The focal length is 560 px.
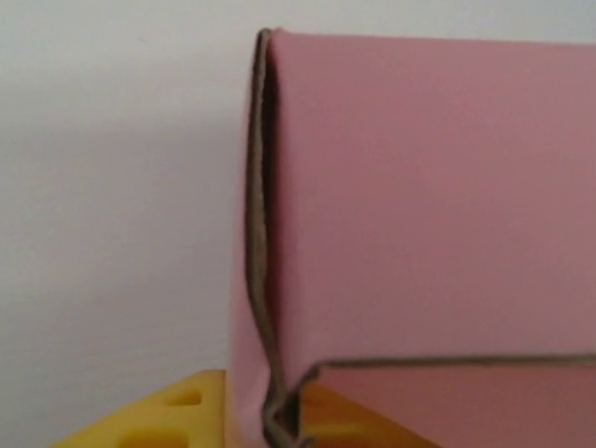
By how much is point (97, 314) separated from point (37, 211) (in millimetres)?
41

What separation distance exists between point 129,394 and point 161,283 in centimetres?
3.4

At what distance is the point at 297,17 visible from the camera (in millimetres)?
238

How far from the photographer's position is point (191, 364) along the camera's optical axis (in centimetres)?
16.1

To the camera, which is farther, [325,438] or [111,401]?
[111,401]

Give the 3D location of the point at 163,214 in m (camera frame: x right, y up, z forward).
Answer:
(-0.045, 0.003, 0.182)

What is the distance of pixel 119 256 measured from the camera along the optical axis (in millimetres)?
173

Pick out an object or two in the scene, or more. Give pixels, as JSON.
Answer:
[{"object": "pink card", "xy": [478, 213]}]

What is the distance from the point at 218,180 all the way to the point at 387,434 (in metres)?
0.132

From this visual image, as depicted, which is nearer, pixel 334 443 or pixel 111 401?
pixel 334 443

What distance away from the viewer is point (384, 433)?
74 millimetres

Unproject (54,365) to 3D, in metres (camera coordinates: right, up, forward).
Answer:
(-0.069, -0.040, 0.154)

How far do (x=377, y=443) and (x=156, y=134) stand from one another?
0.151m

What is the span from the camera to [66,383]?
0.152 m

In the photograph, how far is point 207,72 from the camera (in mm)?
215

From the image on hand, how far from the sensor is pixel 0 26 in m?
0.209

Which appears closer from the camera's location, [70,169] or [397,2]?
[70,169]

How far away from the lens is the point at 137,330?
163 mm
